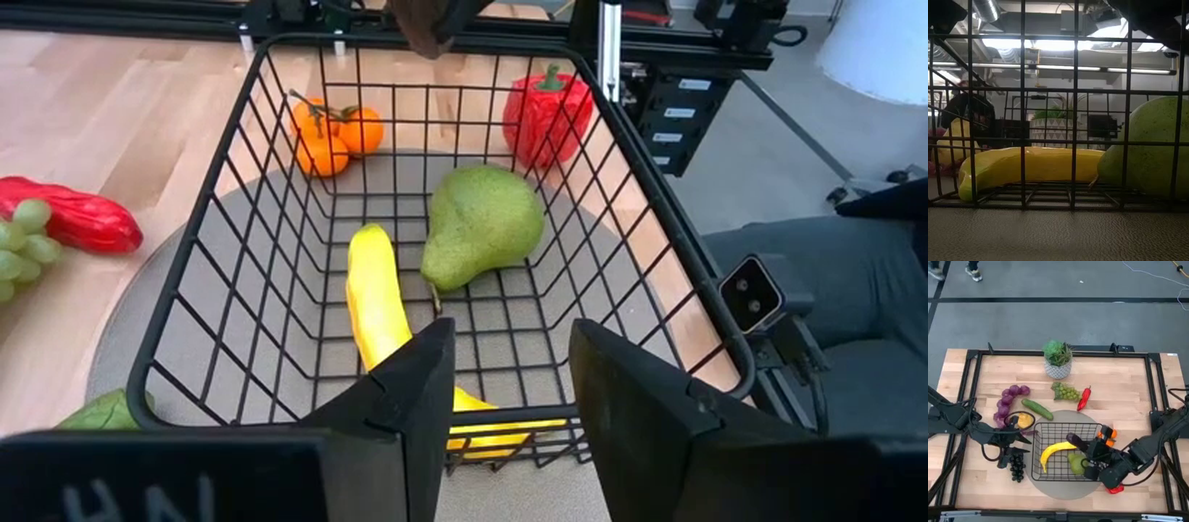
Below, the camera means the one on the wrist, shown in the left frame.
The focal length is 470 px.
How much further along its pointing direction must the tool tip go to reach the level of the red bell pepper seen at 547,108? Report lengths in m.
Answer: 0.330 metres
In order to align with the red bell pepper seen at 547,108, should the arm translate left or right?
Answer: right
